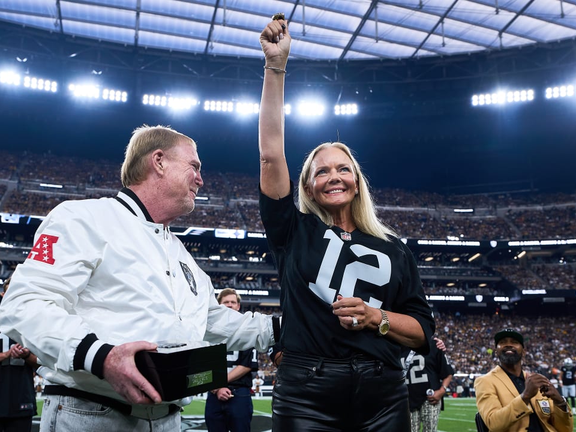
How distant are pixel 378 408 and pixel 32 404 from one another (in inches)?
162

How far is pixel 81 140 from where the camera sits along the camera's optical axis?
130 ft

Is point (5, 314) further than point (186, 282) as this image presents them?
No

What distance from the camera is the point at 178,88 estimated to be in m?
34.6

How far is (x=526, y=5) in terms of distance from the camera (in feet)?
83.9

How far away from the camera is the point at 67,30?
29021 mm

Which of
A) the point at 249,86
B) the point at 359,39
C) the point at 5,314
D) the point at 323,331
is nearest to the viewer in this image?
the point at 5,314

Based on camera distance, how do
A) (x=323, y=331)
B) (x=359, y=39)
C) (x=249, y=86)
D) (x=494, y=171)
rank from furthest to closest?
1. (x=494, y=171)
2. (x=249, y=86)
3. (x=359, y=39)
4. (x=323, y=331)

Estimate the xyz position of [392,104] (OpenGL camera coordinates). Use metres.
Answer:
(7.92, 8.52, -36.71)

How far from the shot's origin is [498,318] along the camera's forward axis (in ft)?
122

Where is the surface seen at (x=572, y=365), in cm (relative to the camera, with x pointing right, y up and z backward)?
(1024, -539, -1776)

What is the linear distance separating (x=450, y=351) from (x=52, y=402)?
3216cm

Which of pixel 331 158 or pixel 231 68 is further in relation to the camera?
pixel 231 68

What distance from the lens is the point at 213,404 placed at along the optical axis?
5669 mm

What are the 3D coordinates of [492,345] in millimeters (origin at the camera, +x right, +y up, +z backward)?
(14012, -8920, -33377)

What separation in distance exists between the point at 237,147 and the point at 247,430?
37343mm

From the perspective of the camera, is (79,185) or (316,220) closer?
(316,220)

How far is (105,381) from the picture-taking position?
1.82m

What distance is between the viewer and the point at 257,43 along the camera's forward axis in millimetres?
29731

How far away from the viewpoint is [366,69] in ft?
110

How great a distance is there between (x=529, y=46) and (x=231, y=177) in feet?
84.1

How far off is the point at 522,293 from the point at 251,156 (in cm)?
2447

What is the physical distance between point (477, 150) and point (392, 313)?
41.9m
